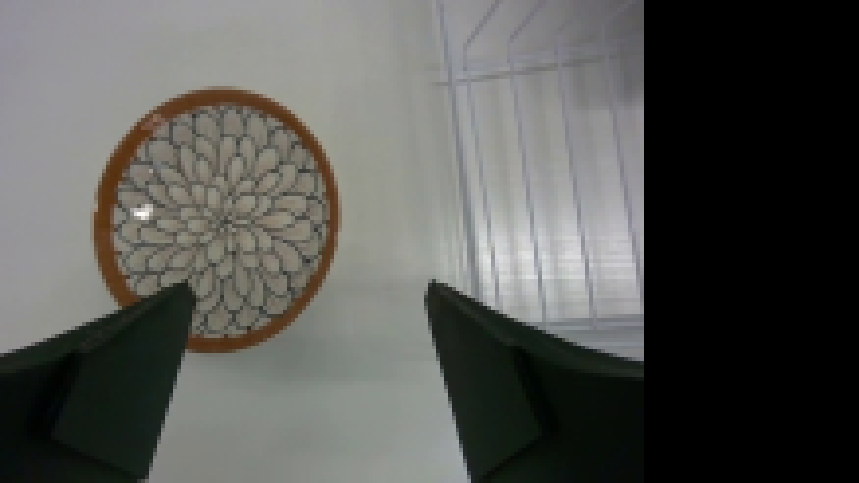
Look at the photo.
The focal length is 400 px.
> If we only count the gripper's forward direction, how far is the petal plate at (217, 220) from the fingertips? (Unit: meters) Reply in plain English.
Roughly 0.146 metres.
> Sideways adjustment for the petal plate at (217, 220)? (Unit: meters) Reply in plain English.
Best guess: 0.083 metres to the left.
